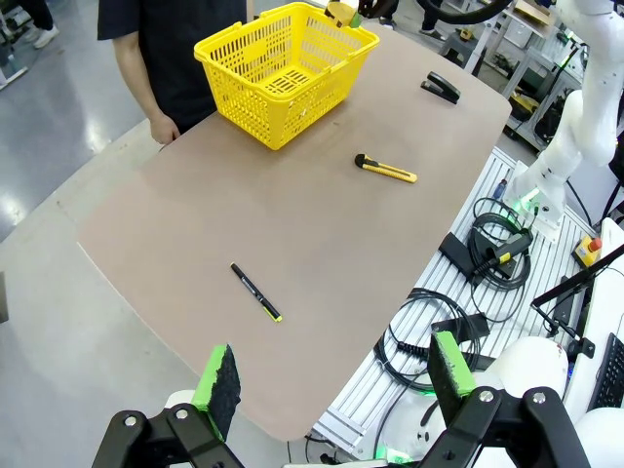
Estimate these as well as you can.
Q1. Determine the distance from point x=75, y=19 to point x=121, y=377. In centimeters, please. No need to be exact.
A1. about 347 cm

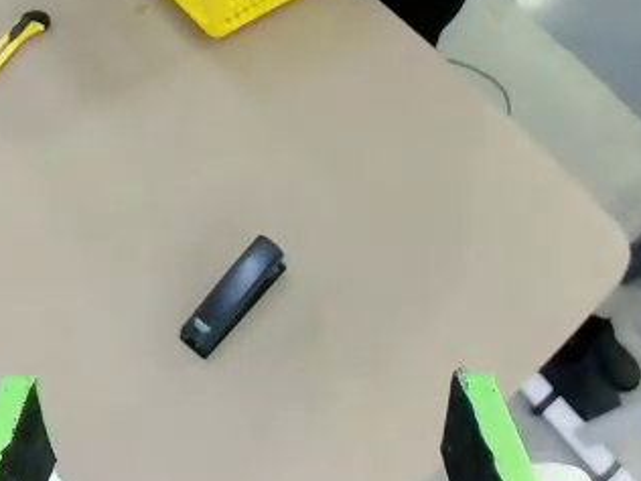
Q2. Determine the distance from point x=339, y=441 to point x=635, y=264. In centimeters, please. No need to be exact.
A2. about 132 cm

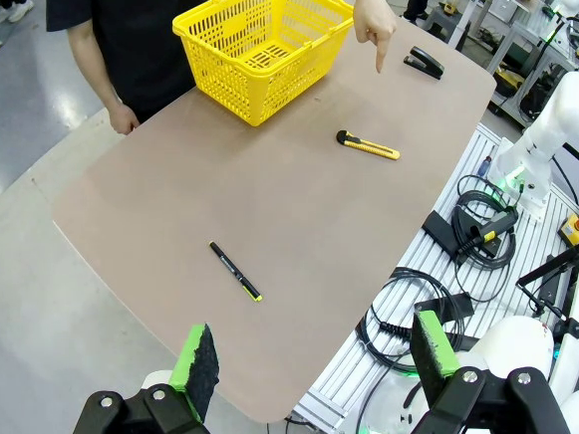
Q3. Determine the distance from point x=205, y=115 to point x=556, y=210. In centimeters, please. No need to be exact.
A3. about 110 cm

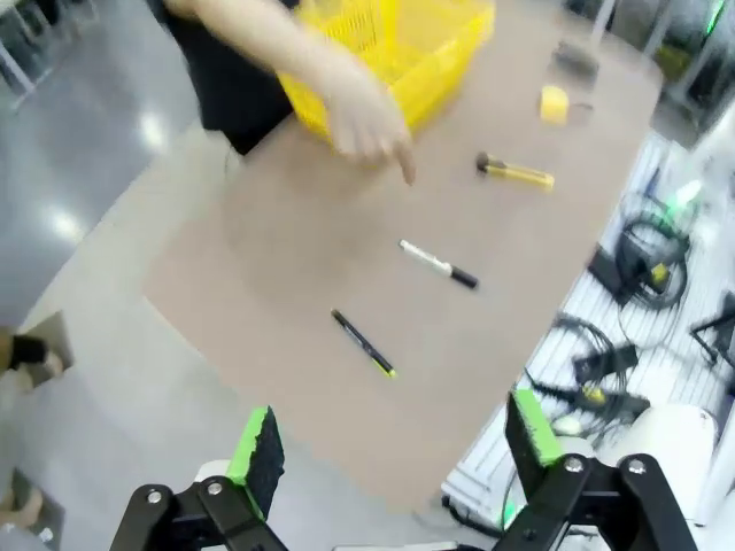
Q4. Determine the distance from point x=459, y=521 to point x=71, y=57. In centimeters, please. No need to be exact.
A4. about 370 cm

